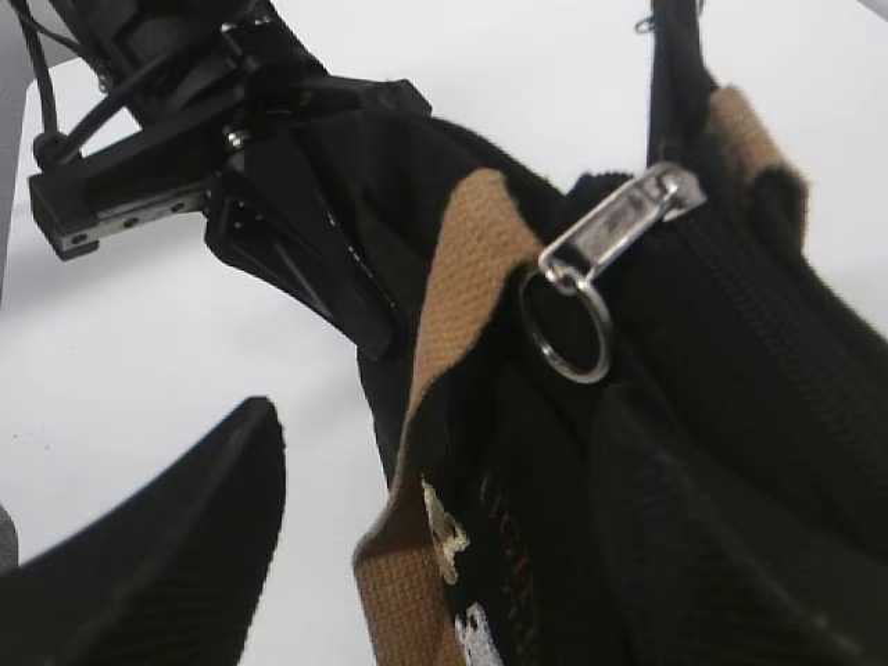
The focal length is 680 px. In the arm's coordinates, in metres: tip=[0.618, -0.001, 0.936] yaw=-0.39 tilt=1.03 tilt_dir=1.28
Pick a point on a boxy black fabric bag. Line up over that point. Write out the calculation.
Boxy black fabric bag: pixel (527, 555)
Going straight down, the gripper lands at: (478, 551)
Gap right in the picture ~ 0.013 m
Gap up in the picture ~ -0.005 m
Picture right, in the arm's axes = (cos(yaw), sin(yaw)) = (cos(-0.39), sin(-0.39)) = (0.925, -0.380)
Picture up, in the arm's axes = (-sin(yaw), cos(yaw)) = (0.380, 0.925)
Move = gap right * picture right + gap up * picture up = 0.013 * (0.925, -0.380) + (-0.005) * (0.380, 0.925) = (0.010, -0.010) m
New position = tip + move = (0.618, -0.001) + (0.010, -0.010) = (0.628, -0.011) m
Distance to move = sqrt(0.010**2 + (-0.010)**2) = 0.014 m
Lined up before the move (within 0.02 m)? 0.014 < 0.02, so yes
